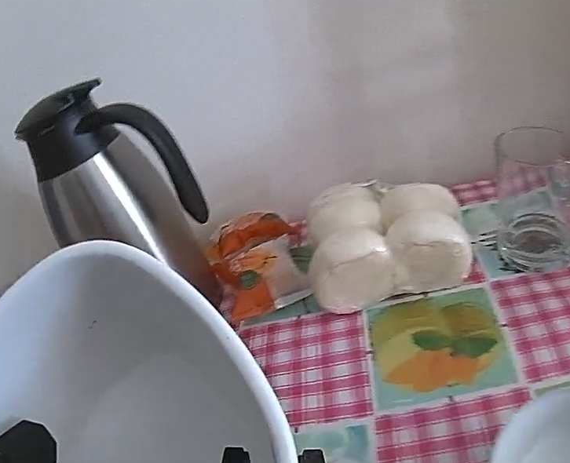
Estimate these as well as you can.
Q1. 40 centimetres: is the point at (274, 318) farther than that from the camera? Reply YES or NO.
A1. YES

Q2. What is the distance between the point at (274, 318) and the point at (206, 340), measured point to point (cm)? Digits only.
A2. 35.8

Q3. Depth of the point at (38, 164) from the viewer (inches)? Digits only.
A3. 16.0

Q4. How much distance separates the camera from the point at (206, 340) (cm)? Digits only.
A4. 12.2

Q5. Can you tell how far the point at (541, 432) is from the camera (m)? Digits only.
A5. 0.254

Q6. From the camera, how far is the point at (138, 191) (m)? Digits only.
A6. 0.435

